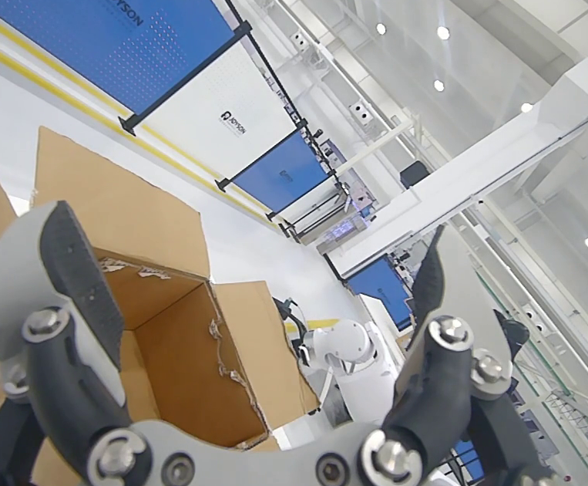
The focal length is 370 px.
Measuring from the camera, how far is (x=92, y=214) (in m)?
0.379

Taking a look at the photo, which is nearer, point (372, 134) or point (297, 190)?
point (297, 190)

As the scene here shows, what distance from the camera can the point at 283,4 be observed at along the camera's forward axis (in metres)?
7.360

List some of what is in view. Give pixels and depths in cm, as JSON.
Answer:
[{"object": "box", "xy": [187, 339], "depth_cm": 56.7}]

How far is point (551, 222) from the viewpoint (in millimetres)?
7695

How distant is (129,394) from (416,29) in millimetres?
8994

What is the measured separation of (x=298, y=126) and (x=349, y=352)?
10.639ft

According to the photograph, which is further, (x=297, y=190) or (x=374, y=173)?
(x=374, y=173)

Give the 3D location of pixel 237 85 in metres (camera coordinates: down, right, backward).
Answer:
(-1.249, -0.437, -2.798)

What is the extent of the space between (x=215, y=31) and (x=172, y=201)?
2209 millimetres

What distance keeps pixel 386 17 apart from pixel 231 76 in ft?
22.898

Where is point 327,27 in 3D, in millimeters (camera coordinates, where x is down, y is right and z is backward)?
(-4789, 758, -7893)

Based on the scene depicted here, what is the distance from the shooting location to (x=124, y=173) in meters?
0.455

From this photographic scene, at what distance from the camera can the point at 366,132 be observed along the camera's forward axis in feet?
25.344

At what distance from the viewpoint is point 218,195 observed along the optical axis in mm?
3814

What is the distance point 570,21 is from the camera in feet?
19.075

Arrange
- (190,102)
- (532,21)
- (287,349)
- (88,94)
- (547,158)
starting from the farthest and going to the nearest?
1. (547,158)
2. (532,21)
3. (190,102)
4. (88,94)
5. (287,349)

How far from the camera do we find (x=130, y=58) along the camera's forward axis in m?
2.150
